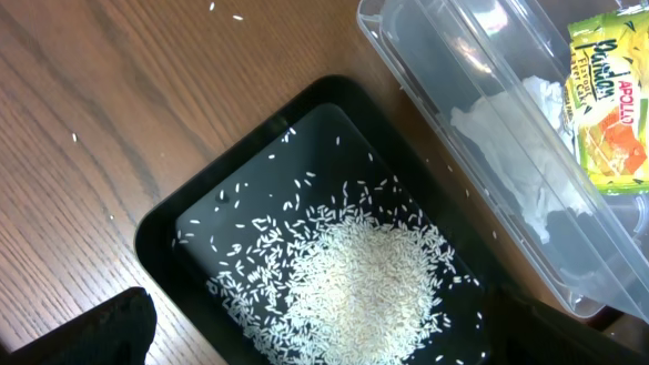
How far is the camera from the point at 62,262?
0.254m

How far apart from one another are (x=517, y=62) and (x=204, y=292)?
0.325 m

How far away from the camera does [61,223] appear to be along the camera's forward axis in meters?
0.255

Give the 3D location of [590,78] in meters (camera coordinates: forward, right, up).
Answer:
(0.262, 0.192, 0.076)

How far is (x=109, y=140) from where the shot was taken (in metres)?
0.261

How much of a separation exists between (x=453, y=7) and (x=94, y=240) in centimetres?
28.3

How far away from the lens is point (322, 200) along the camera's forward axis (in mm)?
282

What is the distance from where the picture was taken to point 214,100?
27.4cm

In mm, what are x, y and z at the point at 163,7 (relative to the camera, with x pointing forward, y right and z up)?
(269, -123, 134)

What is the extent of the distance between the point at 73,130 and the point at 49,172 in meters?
0.035

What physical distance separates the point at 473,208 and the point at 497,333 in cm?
22.9

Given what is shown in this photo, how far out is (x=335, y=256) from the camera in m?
0.282

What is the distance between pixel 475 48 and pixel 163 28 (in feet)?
0.728

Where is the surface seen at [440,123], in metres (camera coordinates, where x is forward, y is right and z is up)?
(0.297, 0.095, 0.048)

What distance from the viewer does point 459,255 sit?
0.980ft

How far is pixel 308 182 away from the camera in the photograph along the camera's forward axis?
280 mm

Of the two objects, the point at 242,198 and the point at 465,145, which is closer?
the point at 242,198

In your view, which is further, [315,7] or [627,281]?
[315,7]

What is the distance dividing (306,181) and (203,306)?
11.9 centimetres

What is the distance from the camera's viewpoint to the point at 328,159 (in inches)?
11.15
